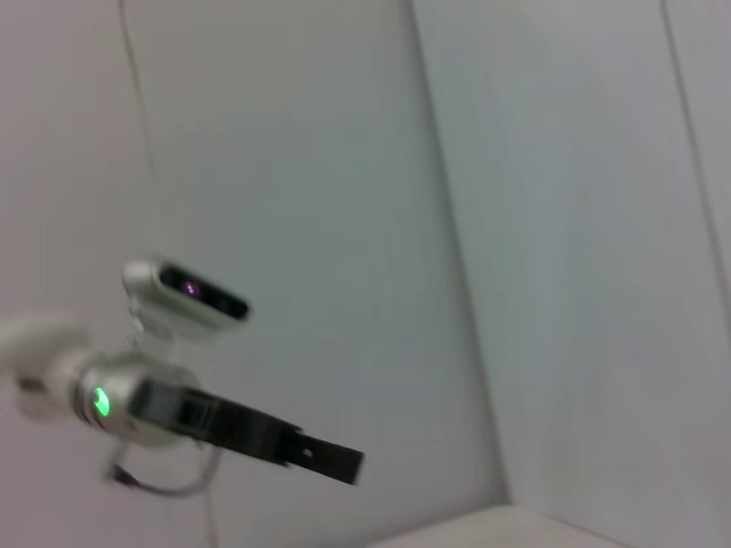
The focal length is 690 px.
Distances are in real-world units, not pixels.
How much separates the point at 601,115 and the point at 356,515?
22.39 inches

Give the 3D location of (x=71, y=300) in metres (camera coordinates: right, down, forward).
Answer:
(-0.350, 0.029, 0.808)

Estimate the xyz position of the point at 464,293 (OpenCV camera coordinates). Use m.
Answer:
(0.130, 0.026, 0.983)

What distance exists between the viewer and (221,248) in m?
0.870

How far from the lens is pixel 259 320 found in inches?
34.61

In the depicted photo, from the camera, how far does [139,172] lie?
846mm

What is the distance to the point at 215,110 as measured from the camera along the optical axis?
0.881 metres

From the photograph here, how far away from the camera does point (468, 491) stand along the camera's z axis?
3.136ft

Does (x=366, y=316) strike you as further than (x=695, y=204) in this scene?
Yes

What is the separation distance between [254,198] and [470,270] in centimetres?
31.2

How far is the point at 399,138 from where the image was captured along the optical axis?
3.172 ft

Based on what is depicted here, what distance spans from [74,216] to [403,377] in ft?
1.509

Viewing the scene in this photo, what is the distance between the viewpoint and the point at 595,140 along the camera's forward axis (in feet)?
2.264

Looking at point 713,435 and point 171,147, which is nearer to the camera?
point 713,435

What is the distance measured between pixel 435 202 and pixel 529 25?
0.291 meters

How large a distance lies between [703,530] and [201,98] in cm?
73.4

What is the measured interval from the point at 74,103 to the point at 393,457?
0.595 m

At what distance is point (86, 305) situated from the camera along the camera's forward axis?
32.00 inches

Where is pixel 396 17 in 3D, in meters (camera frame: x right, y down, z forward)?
(0.033, -0.362, 0.976)

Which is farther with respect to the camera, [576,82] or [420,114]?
[420,114]

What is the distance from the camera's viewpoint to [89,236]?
0.821m
